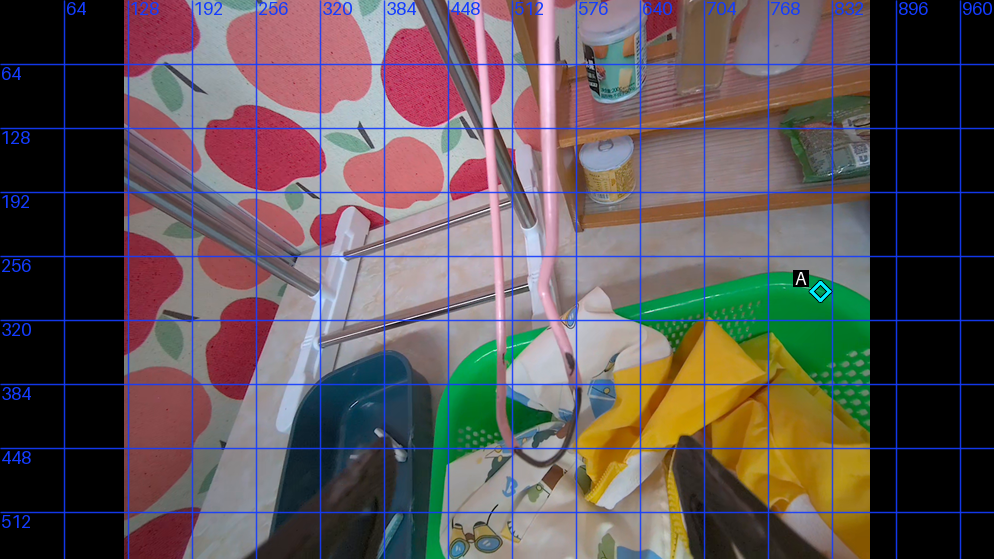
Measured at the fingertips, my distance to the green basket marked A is 28.1 centimetres.
